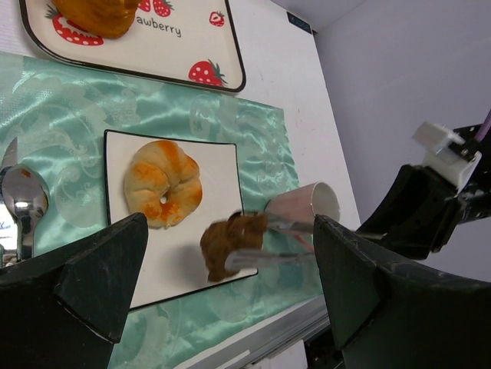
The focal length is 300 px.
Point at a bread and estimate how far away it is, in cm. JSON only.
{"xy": [161, 171], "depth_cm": 36.4}
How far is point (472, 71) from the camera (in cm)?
65.7
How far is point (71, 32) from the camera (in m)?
0.38
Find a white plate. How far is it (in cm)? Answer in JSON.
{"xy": [161, 48], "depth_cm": 47.2}
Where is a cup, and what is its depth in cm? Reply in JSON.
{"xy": [299, 205], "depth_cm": 48.1}
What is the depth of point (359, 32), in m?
0.82
